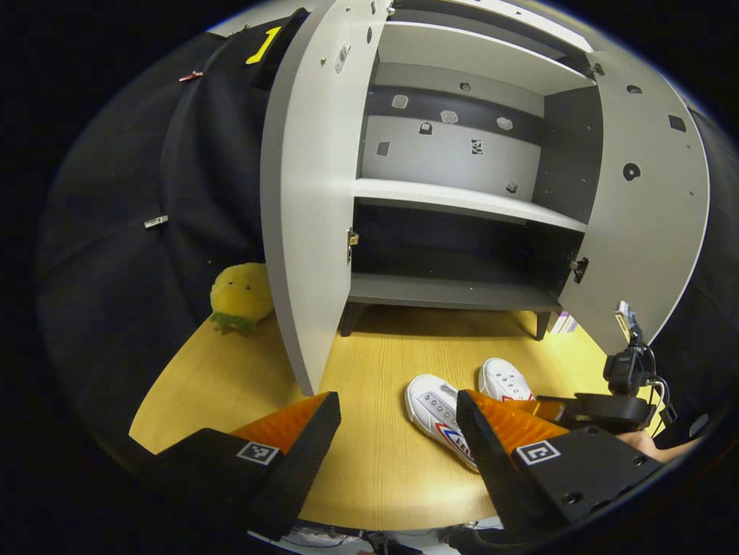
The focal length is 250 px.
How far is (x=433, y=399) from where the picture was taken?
1.046 feet

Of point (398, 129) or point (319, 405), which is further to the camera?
point (398, 129)

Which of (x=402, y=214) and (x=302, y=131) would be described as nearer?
(x=302, y=131)

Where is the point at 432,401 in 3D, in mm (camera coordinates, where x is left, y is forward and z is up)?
(-88, 315, -211)

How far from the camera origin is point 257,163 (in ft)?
2.14

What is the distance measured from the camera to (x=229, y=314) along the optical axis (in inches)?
18.79

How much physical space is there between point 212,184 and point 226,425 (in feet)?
2.65

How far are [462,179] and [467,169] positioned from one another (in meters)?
0.04

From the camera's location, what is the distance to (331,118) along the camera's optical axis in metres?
0.18

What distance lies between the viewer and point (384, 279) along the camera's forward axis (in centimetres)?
49.4

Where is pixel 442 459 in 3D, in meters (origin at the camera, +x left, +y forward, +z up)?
(-0.096, 0.255, -0.302)

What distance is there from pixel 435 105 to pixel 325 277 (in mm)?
584

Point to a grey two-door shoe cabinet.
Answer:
(445, 193)

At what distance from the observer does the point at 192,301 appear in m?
0.87

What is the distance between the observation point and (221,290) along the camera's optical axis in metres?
0.49

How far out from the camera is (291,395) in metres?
0.36

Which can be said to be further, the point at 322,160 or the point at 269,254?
the point at 322,160

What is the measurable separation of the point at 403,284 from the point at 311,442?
0.40m
